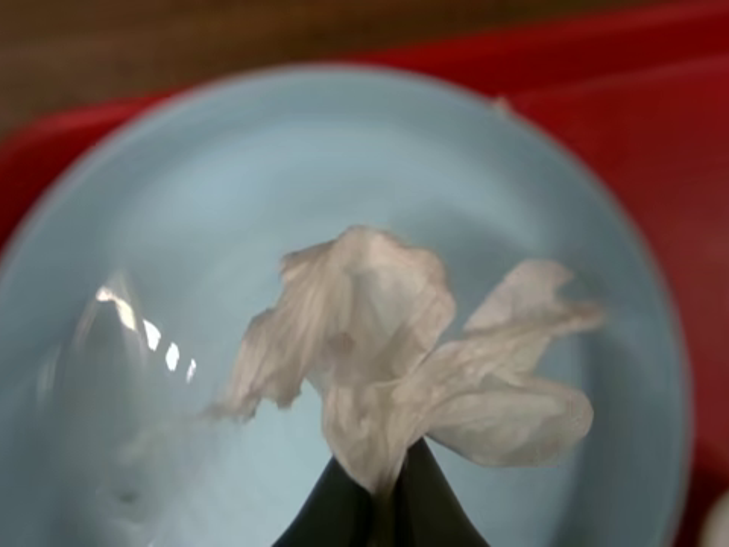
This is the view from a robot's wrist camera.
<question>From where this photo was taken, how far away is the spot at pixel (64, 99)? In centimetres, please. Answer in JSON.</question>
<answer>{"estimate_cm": 13.6}</answer>
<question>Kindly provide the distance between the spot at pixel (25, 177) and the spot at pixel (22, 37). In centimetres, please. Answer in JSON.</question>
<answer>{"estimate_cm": 4.2}</answer>
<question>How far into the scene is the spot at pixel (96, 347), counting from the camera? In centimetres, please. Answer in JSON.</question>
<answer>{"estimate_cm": 13.0}</answer>
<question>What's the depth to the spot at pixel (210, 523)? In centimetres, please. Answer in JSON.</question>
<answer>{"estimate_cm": 13.5}</answer>
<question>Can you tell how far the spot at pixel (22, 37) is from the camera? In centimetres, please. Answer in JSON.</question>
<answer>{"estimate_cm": 13.7}</answer>
